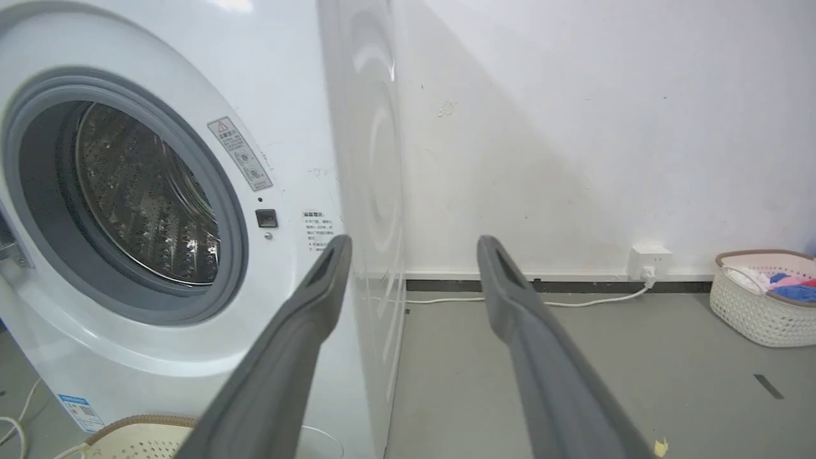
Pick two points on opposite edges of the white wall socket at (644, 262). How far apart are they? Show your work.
Physical span ≈ 10.9 cm
Opposite edges: (628, 262), (670, 262)
Apparent span = 670 - 628 = 42 px
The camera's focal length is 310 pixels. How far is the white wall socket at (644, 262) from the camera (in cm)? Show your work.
Depth = focal length · physical span / apparent span = 310 · 10.9 / 42 = 80.5 cm
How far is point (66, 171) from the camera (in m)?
0.44
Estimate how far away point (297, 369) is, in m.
0.07
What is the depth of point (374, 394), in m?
0.46
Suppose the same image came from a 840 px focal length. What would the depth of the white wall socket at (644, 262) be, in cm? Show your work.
Depth = focal length · physical span / apparent span = 840 · 10.9 / 42 = 218.0 cm
